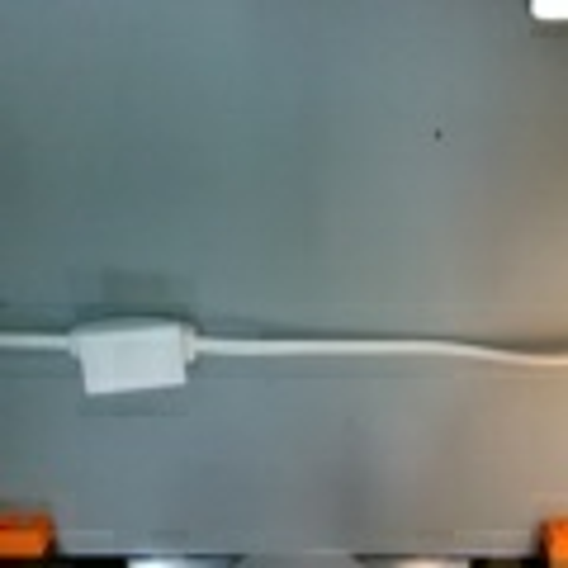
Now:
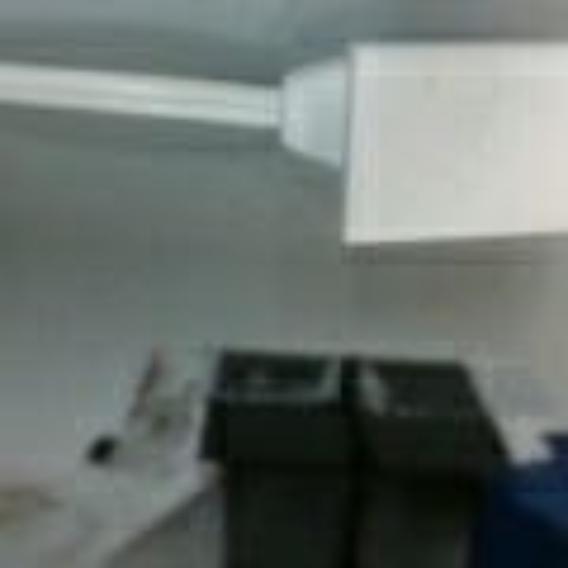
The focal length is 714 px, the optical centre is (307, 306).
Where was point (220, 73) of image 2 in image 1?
[49, 326]
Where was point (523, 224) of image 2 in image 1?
[151, 384]
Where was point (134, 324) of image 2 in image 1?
[23, 423]
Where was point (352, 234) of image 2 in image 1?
[91, 390]
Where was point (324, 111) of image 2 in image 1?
[80, 346]
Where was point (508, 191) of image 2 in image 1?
[143, 373]
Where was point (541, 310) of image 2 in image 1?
[196, 409]
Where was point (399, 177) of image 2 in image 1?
[105, 370]
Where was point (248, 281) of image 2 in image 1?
[70, 403]
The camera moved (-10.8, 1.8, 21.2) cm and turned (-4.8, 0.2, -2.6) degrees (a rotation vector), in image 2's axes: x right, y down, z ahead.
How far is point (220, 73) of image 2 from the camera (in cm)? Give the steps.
In image 1: (49, 326)
Lens distortion: small
With the camera's turn undone = (49, 326) rotated by (4.8, -0.2, 2.6) degrees = (46, 254)
Parallax in y = 254 − 73 = 181 px
Pixels from centre = 254 − 306 = -52 px
Depth = (focal length × move down − pixels from centre × move ahead) / parallax = (714 × 1.8 − (-52) × 21.2) / 181 = (1285.2 − (-1102.4)) / 181 = 2387.6 / 181 = 13.2 cm
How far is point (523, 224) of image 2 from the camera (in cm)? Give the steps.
In image 1: (151, 384)
Lens distortion: small
With the camera's turn undone = (151, 384) rotated by (4.8, -0.2, 2.6) degrees = (147, 317)
Parallax in x = 147 − 523 = -376 px
Pixels from centre = 147 − 307 = -160 px
Depth = (focal length × move right − pixels from centre × move ahead) / parallax = (714 × (-10.8) − (-160) × 21.2) / (-376) = (-7711.2 − (-3392)) / (-376) = -4319.2 / (-376) = 11.5 cm
